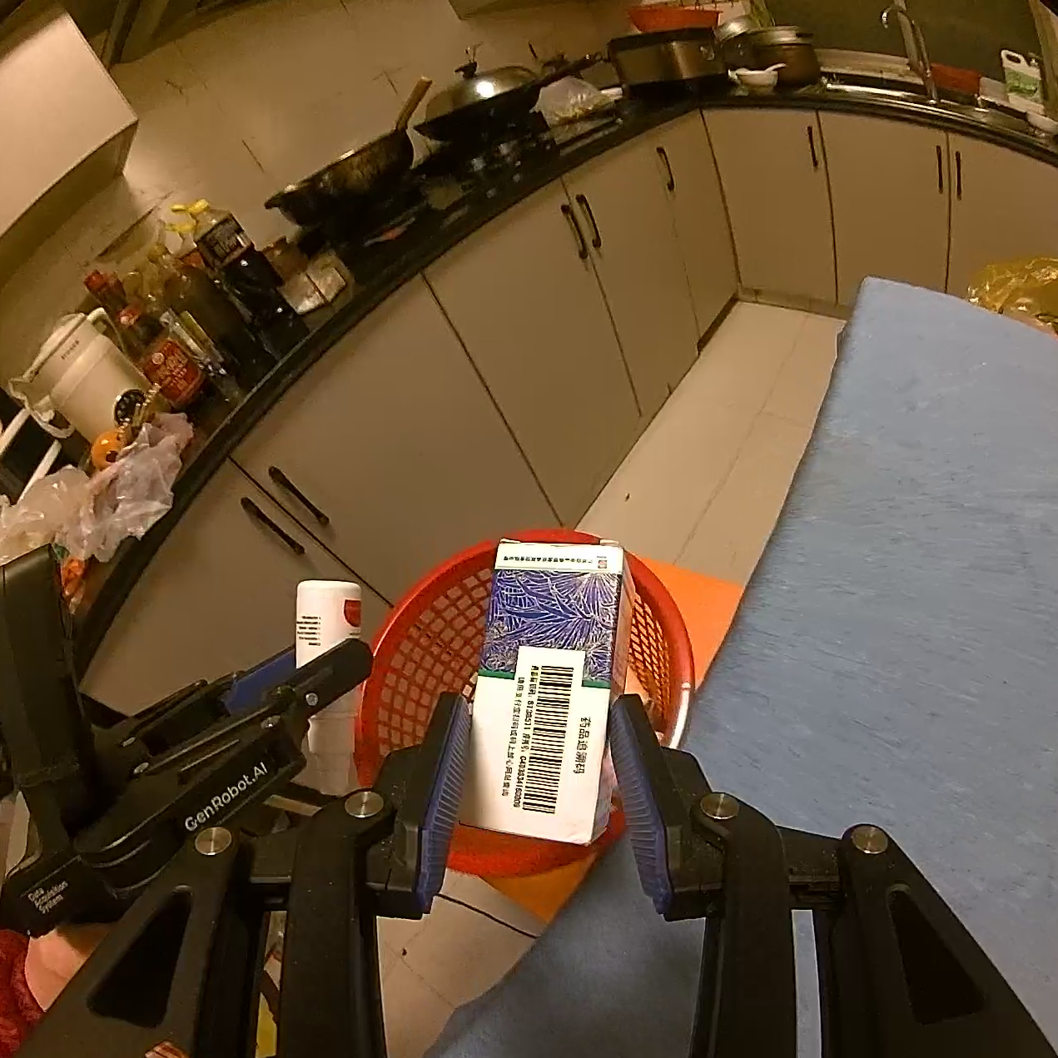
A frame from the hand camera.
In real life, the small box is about 72 mm long.
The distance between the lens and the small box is 124 mm.
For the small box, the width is 34 mm.
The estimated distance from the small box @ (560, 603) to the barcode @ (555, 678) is 18 mm.
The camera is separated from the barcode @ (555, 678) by 119 mm.
